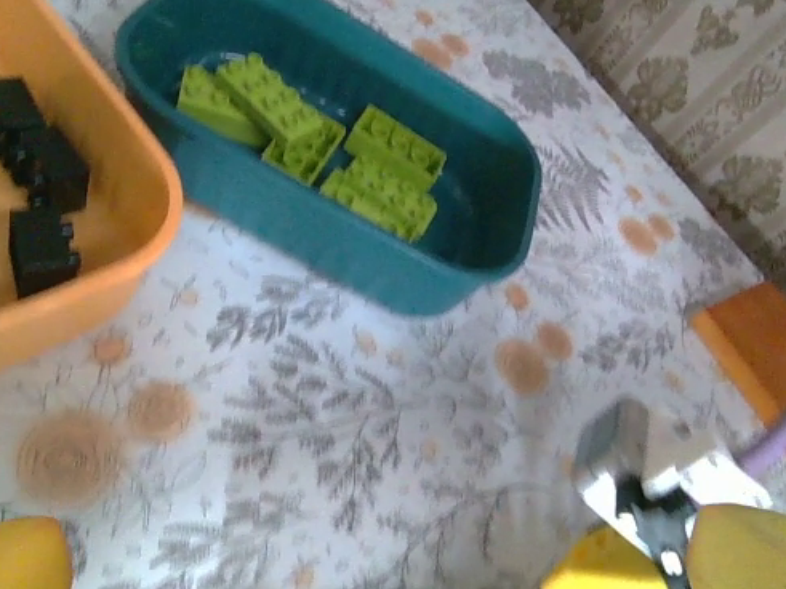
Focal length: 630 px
1. Would the NumPy slice img[:, img.shape[1] // 2:] include the part of the dark teal tray near 223,10?
1. no
2. yes
1.
2. For someone facing the lens head-on, which arm, left or right, would have to reach across their body to touch the dark teal tray near 223,10?
1. left
2. right
1.
